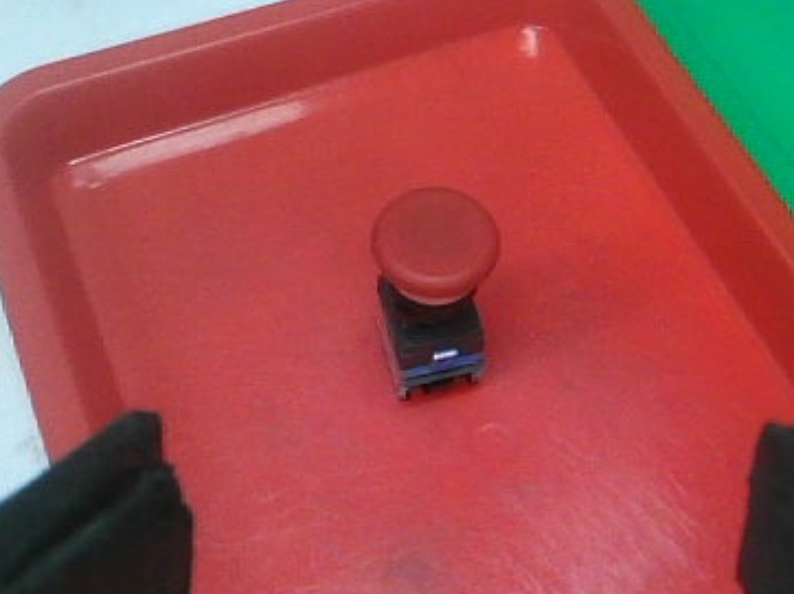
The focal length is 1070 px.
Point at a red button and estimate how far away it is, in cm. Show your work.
Position in the image: (430, 237)
Edges: (393, 201), (477, 285)
Size in pixels = √((477 - 393)² + (285 - 201)²) = 119 px
Actual size ≈ 3.7 cm
Distance = focal length × actual size / size in pixels = 1070 × 3.7 / 119 = 33.3 cm
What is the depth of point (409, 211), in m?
0.321
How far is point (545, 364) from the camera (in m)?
0.378
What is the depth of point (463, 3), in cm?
45.0
